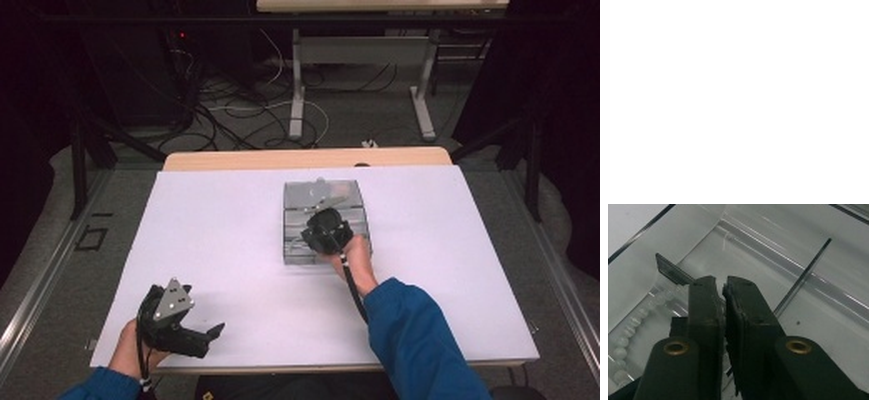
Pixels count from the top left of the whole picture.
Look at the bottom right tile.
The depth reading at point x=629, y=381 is 13.2 cm.
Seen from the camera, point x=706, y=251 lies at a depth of 16.7 cm.
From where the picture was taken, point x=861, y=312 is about 16.0 cm away.
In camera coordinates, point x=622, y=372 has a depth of 13.5 cm.
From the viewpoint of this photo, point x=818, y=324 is 15.5 cm away.
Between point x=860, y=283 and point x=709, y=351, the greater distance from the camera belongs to point x=860, y=283.
